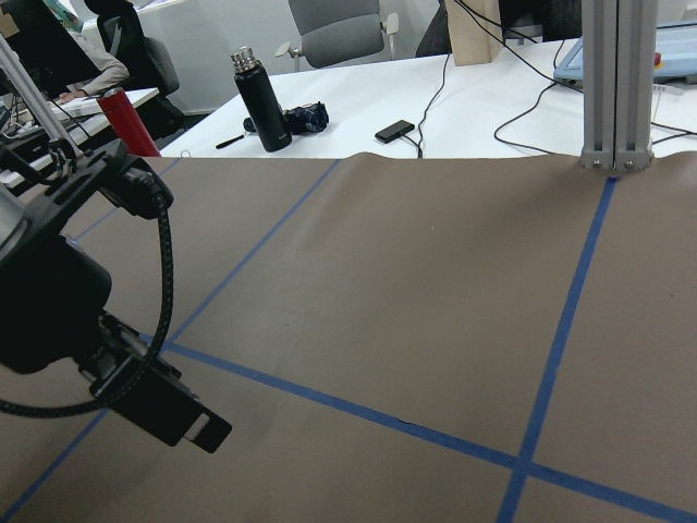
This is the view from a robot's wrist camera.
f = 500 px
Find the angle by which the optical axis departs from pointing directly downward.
50 degrees.
